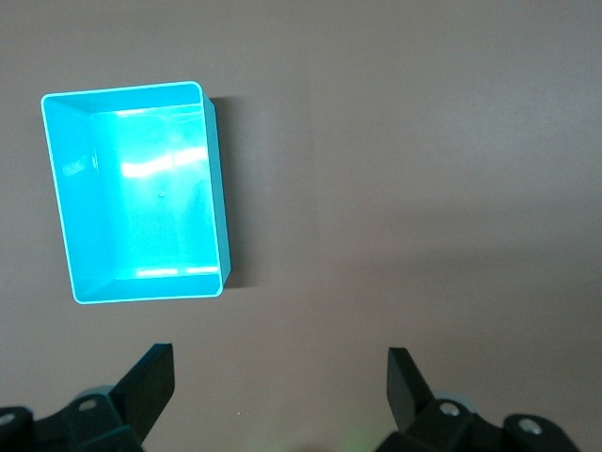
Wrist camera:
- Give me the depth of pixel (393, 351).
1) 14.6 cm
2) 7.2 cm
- 1)
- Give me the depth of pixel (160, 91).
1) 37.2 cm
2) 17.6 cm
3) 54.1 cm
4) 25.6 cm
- 3)
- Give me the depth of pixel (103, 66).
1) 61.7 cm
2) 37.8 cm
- 1)
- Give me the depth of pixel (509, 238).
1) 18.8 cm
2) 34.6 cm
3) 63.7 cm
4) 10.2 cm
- 3)
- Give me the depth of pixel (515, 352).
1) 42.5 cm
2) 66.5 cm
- 2)
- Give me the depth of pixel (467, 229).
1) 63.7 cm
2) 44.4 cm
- 1)
